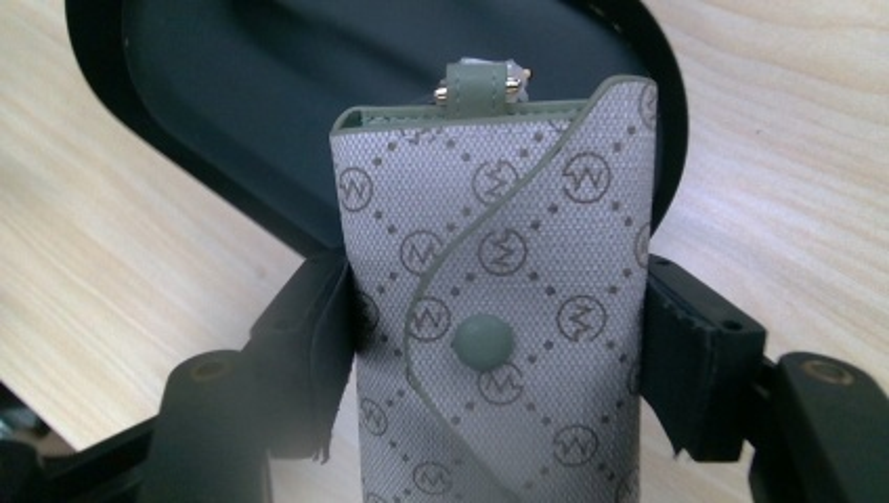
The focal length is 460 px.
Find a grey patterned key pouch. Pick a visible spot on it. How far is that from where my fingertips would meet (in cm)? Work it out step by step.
Where the fingertips would meet: at (479, 277), depth: about 11.2 cm
Grey patterned key pouch: at (495, 187), depth: about 7.6 cm
Forward = object depth - fingertip depth = 7.6 - 11.2 = -3.6 cm
Right of the fingertips: about 0.0 cm
Down from the fingertips: about -1.7 cm
Total distance = sqrt(forward^2 + right^2 + down^2) = sqrt((-3.6)^2 + 0.0^2 + (-1.7)^2) = 4.0 cm
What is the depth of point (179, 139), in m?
0.24
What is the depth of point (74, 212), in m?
0.26
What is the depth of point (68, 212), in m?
0.26
